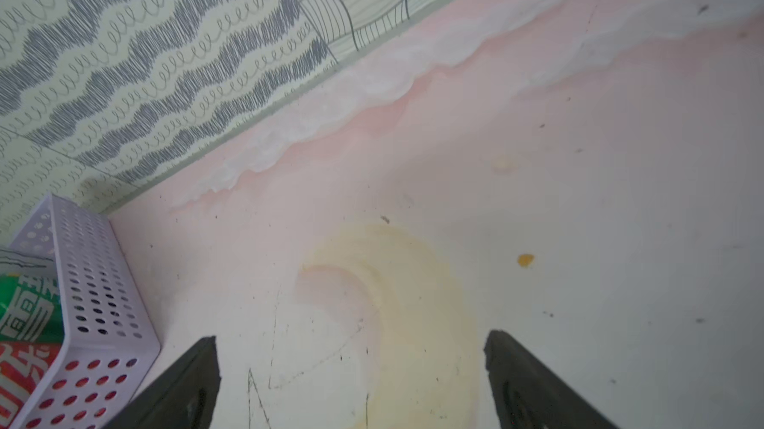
if the hand moves 20 centimetres straight ahead, does it still fall short of the dark green can at column 10, row 307
True or false?
Answer: false
Lateral offset, tool tip to the dark green can at column 10, row 307? No need to be exact.
Answer: 32 centimetres left.
